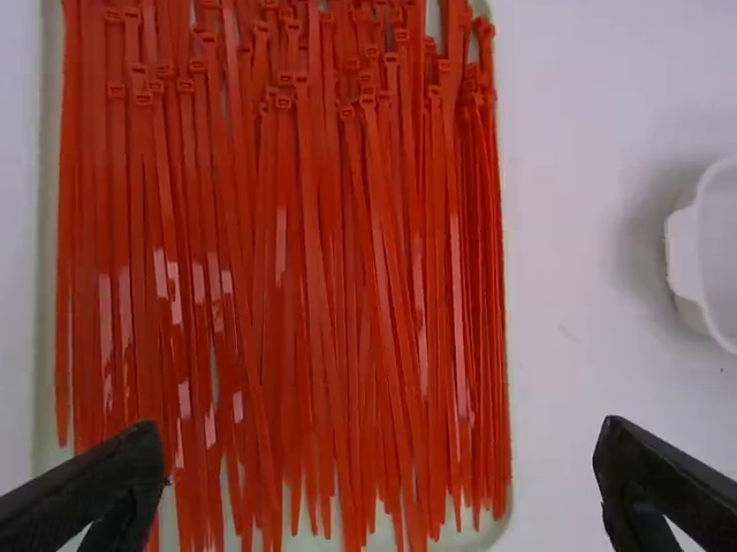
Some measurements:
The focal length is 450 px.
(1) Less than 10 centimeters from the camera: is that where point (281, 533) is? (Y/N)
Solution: N
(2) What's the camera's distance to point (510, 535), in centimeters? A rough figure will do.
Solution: 29 centimeters
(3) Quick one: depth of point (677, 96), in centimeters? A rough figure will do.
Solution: 35 centimeters
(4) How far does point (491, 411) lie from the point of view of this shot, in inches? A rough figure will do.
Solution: 11 inches
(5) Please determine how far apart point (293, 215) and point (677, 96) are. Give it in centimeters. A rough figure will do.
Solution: 32 centimeters
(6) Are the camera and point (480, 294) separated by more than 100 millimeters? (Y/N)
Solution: Y
